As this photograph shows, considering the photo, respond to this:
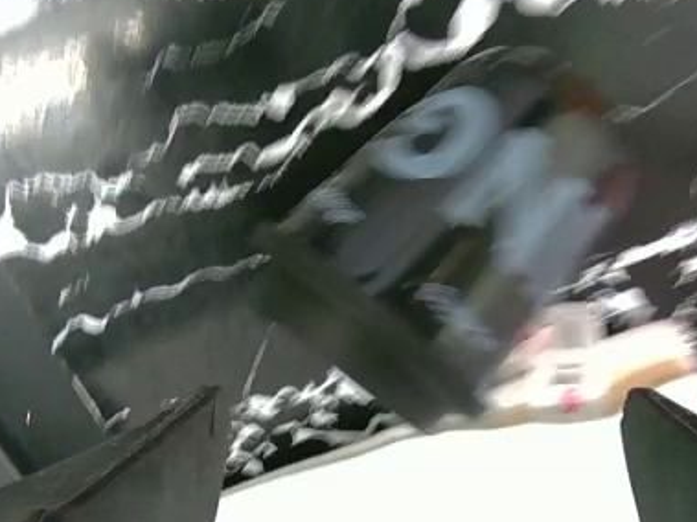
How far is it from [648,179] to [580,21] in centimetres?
6.9

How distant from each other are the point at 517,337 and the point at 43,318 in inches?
6.19

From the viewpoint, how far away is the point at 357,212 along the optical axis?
190mm

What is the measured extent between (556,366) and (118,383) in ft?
0.533

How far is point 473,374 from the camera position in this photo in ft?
0.600

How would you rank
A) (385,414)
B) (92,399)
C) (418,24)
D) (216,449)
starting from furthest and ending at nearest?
(385,414)
(92,399)
(418,24)
(216,449)

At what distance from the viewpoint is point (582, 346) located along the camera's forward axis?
0.910ft

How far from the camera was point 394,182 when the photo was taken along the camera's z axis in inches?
7.61

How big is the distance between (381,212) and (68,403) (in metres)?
0.143

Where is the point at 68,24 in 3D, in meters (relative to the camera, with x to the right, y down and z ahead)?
(-0.080, -0.068, 0.222)

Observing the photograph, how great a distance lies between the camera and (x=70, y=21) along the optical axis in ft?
0.727

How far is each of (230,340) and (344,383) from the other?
4.8 centimetres

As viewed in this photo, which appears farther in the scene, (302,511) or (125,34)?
(302,511)

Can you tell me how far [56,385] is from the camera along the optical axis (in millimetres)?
259

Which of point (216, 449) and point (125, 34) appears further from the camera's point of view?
point (125, 34)

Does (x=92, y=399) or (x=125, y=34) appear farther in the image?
(x=92, y=399)

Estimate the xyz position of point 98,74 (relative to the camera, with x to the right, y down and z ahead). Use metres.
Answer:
(-0.074, -0.055, 0.228)

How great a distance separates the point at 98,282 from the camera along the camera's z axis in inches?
9.79

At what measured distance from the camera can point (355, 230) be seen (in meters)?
0.187

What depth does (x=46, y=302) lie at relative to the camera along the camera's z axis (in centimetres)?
24.8

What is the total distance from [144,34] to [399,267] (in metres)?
0.110

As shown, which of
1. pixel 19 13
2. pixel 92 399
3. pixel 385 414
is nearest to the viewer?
pixel 19 13

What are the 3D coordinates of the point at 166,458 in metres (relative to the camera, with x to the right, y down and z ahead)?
(-0.029, 0.031, 0.116)
